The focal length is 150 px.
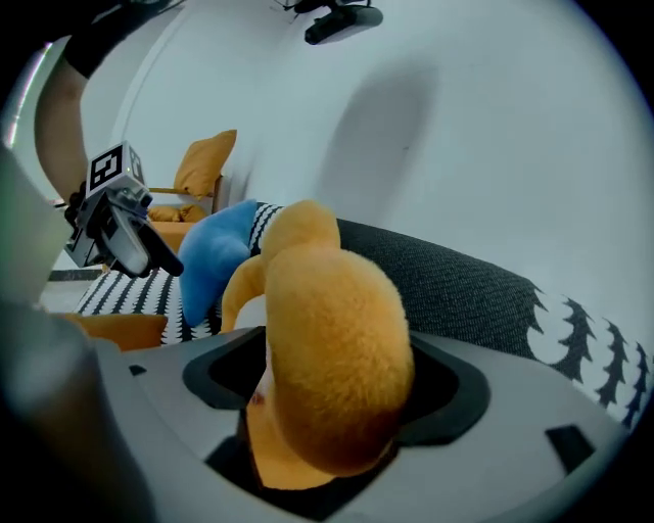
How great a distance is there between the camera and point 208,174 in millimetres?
586

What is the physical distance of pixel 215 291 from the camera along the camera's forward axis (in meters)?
0.296

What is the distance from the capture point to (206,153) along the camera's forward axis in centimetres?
55.5

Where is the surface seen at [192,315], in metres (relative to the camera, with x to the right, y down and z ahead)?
(-0.301, 0.128, 0.266)

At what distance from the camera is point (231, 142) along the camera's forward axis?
59.7 cm

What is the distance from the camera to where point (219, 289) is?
0.990ft

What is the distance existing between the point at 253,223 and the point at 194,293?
22.2 centimetres

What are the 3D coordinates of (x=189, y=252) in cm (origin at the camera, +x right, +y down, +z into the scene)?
(-29.8, -1.0, 26.7)

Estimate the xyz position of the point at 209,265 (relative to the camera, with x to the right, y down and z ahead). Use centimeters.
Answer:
(-24.8, 1.6, 27.9)

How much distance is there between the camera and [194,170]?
56.0 centimetres

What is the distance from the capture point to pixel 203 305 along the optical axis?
28.4 centimetres

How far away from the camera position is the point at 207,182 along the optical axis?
592 mm

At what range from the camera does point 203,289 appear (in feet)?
0.917
